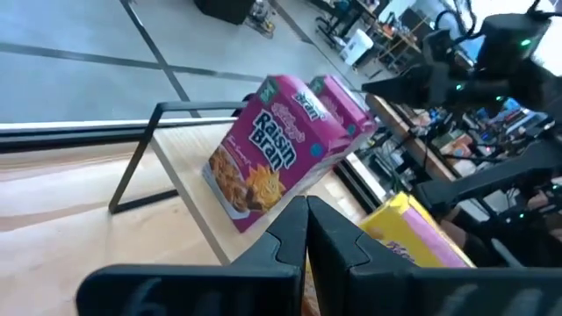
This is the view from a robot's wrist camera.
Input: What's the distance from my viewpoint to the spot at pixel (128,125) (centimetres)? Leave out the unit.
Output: 43.4
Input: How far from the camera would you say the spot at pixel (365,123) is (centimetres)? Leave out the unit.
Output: 27.0
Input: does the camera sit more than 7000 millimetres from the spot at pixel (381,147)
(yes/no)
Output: no
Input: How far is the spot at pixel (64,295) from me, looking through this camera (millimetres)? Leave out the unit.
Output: 275
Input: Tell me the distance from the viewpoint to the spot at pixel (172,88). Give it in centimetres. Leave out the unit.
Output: 207.6
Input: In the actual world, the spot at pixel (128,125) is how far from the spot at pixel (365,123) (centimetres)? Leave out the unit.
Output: 35.6
